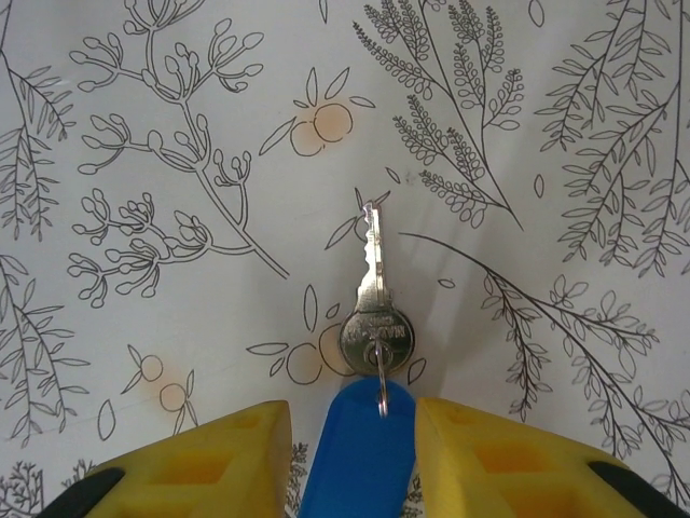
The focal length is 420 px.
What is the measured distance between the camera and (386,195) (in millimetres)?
106

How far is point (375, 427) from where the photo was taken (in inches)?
3.71

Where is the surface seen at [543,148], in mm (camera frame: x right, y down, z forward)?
(49, -28, 106)

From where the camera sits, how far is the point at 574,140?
0.11 meters

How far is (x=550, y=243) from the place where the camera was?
0.336ft

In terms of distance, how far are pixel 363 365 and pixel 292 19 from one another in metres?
0.09

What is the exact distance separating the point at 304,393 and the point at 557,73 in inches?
4.07

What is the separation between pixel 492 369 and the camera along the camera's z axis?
9.9cm

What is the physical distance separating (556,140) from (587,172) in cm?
1.1

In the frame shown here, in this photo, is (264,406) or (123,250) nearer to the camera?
(264,406)

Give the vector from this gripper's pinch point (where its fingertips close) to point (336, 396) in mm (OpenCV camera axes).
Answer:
(-4, -3, 5)

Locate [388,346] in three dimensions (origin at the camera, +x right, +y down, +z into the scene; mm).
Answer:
(10, 21, 100)

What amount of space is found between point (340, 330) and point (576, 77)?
89 millimetres

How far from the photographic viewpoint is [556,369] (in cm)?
9.9

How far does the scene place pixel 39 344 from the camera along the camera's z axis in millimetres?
106

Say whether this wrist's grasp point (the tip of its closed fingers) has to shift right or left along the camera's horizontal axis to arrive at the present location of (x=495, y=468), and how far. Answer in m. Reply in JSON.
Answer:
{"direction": "right", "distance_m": 0.024}

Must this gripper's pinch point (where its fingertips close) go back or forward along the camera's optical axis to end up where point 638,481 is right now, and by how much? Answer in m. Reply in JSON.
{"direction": "back", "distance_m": 0.035}

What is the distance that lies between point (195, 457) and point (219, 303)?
0.04 m

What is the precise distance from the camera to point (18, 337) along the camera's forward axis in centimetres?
10.7

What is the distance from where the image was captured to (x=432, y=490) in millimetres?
78

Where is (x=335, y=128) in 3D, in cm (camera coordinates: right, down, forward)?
(-0.3, -3.4, 10.9)

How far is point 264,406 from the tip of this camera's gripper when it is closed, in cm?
2.1

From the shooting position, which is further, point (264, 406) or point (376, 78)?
point (376, 78)

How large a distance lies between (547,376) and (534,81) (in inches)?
2.92
